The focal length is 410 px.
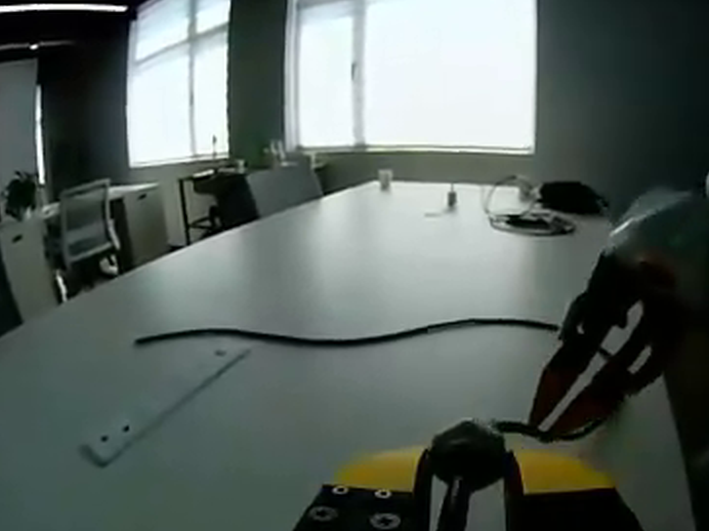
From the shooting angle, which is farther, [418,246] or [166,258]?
[166,258]

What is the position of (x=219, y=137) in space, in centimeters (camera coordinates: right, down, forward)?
(-133.7, -118.0, 369.5)

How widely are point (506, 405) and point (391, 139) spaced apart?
2.53 m

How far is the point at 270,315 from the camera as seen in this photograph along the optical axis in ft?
2.37

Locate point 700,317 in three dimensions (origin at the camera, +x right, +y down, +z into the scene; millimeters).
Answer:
(196, 31, 177)

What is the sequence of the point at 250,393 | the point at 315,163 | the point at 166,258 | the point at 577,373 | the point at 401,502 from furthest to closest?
the point at 315,163 > the point at 166,258 > the point at 250,393 > the point at 577,373 > the point at 401,502

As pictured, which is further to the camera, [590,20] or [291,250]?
[590,20]

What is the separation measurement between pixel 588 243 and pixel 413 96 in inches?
75.74

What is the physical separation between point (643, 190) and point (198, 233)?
3.60 metres

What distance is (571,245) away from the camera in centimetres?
96.7

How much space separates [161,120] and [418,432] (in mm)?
4796

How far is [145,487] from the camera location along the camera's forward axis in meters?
0.35

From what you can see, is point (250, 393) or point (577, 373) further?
point (250, 393)

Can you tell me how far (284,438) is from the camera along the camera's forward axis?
0.42 meters

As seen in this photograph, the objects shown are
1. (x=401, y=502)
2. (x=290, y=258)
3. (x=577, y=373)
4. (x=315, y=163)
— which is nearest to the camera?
(x=401, y=502)

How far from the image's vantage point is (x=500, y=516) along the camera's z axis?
0.29m

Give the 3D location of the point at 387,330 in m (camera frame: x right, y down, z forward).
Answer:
(0.050, 0.100, 0.633)

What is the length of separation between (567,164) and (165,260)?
2.05m

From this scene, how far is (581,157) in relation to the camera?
2.00 meters

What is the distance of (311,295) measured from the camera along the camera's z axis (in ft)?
2.60

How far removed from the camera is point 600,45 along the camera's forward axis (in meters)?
1.74

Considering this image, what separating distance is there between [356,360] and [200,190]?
319.0cm

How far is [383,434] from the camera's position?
1.357 feet
